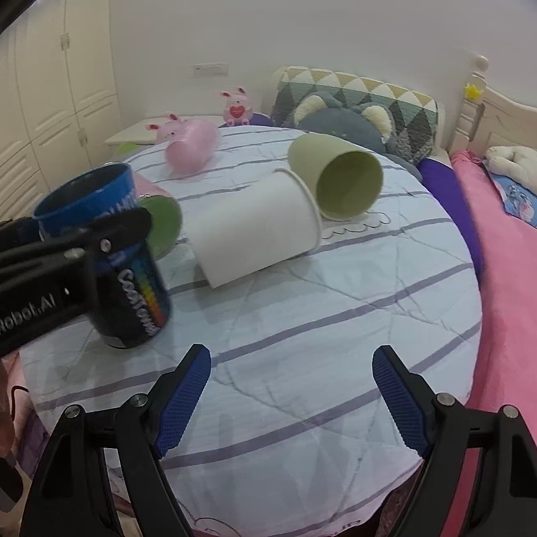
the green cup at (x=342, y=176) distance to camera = 24.9 cm
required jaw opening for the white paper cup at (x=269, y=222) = 5.7 cm
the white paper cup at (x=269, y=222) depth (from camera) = 16.4 cm
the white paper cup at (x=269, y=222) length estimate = 8.5 cm
